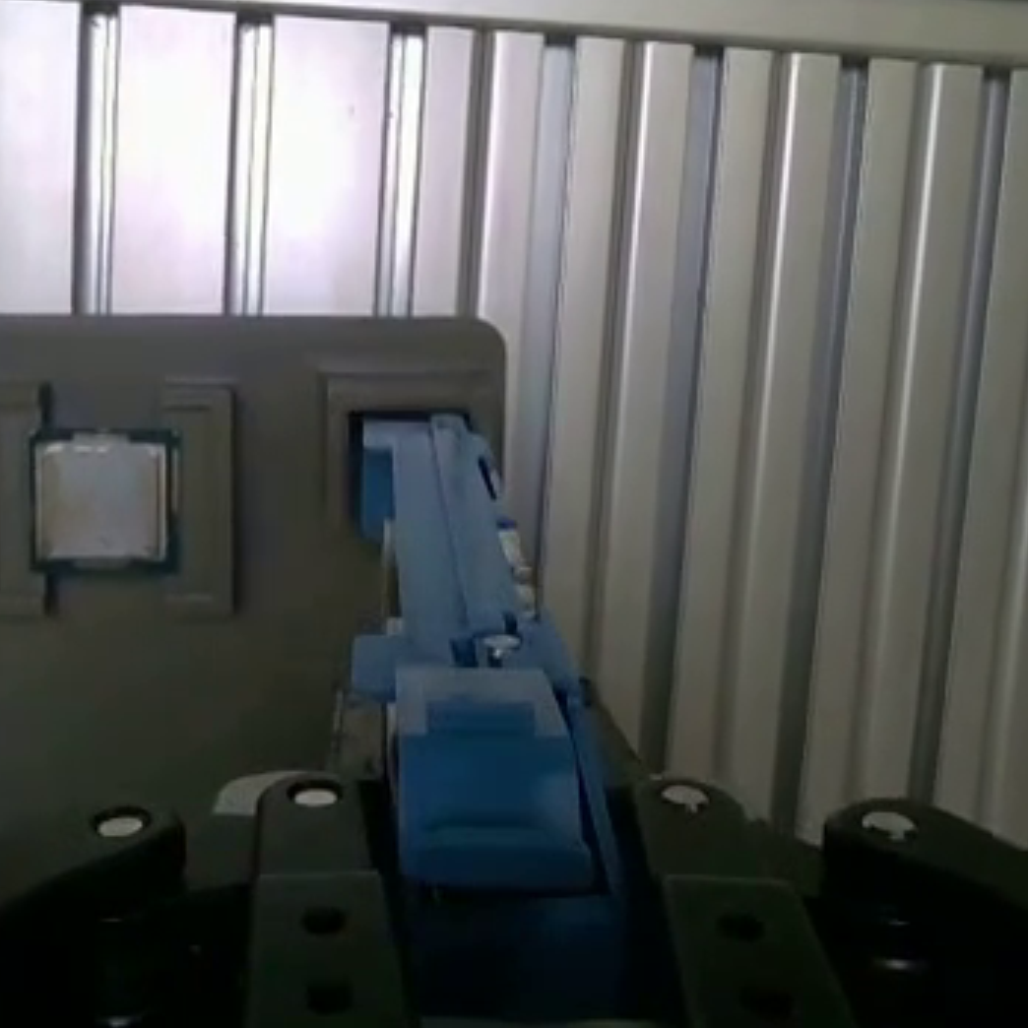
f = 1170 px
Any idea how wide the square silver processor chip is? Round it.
Roughly 3 cm

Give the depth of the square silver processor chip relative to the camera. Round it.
Roughly 29 cm

